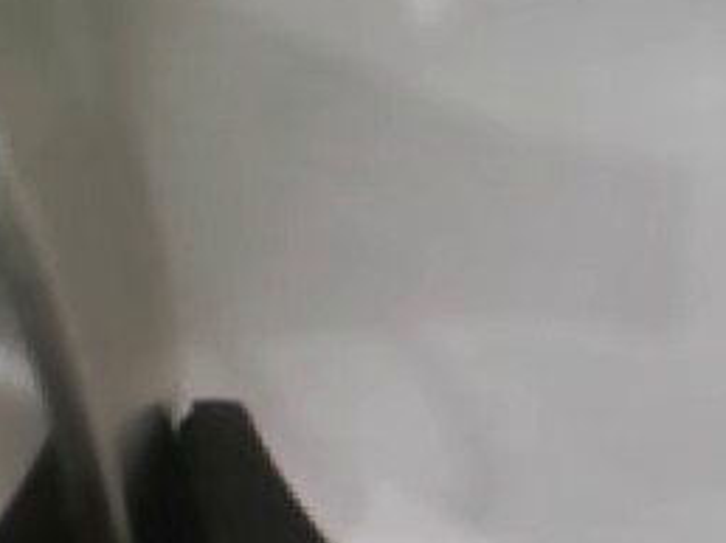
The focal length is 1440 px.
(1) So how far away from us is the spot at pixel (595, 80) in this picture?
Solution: approximately 0.209 m
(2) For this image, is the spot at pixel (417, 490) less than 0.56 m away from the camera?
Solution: yes
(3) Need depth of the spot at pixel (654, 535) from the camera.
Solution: approximately 0.226 m
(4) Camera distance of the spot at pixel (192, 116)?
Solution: approximately 0.226 m
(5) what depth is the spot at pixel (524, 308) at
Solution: approximately 0.221 m
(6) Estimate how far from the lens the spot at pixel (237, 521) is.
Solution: approximately 0.100 m
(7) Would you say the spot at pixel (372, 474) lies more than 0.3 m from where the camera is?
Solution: no
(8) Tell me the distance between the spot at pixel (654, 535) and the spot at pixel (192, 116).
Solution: approximately 0.093 m
